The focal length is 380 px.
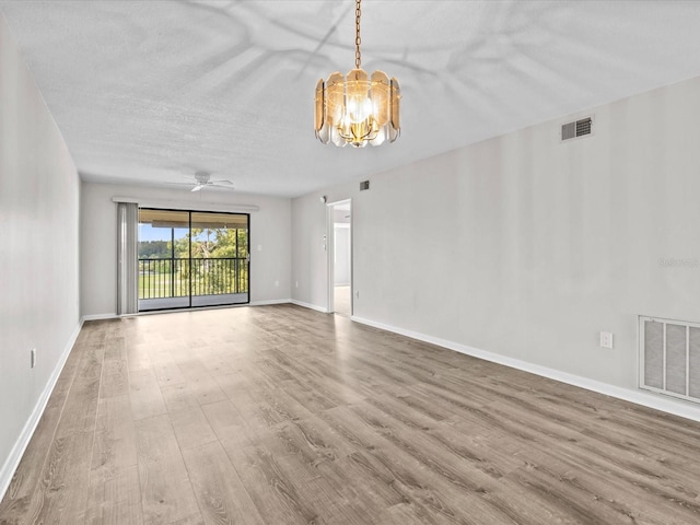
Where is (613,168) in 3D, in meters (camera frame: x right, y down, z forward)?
(2.09, -0.74, 3.00)

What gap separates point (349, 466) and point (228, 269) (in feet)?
25.2

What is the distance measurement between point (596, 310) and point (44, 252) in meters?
4.45

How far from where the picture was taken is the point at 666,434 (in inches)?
92.2

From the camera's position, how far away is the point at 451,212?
14.5ft

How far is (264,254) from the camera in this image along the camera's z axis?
8109 millimetres

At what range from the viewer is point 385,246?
17.9 ft

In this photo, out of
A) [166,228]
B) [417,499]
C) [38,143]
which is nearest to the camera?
[417,499]

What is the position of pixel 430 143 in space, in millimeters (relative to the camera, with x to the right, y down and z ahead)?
(885, -1306, 4148)

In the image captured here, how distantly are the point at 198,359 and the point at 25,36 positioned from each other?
2965mm

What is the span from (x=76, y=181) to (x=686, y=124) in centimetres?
676

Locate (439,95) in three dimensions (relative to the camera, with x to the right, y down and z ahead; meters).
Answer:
(0.69, -1.28, 2.90)

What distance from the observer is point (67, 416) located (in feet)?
8.54

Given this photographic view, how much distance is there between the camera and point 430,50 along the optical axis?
88.5 inches

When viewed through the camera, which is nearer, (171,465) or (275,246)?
(171,465)

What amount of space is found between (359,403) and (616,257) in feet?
7.60

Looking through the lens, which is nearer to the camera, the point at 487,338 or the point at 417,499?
the point at 417,499

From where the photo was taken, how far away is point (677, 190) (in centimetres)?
267

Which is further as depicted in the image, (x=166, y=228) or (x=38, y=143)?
(x=166, y=228)

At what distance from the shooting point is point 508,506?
167 centimetres

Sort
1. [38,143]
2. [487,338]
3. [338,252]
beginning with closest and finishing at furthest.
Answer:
1. [38,143]
2. [487,338]
3. [338,252]

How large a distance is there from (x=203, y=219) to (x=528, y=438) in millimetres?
7299

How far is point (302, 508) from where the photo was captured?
5.49ft
